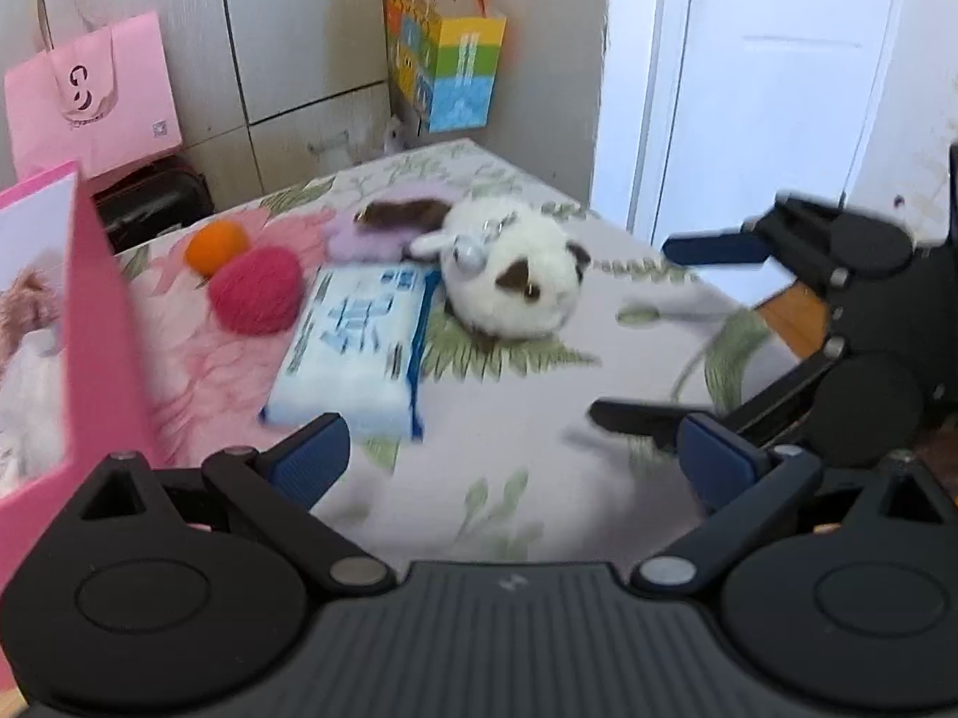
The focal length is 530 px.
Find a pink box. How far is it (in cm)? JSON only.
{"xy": [116, 413], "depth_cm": 17.1}
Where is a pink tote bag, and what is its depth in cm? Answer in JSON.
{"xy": [92, 99], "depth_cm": 61.3}
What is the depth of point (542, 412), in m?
0.263
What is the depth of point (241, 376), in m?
0.272
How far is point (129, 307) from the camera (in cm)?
31.0
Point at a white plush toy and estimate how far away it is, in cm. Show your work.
Location: (512, 272)
Edges: (445, 286), (526, 203)
Span in pixels = √((526 − 445)² + (286 − 203)²) = 116 px
Real span ≈ 6.3 cm
Depth = focal length × real span ÷ span in pixels = 530 × 6.3 ÷ 116 = 28.8 cm
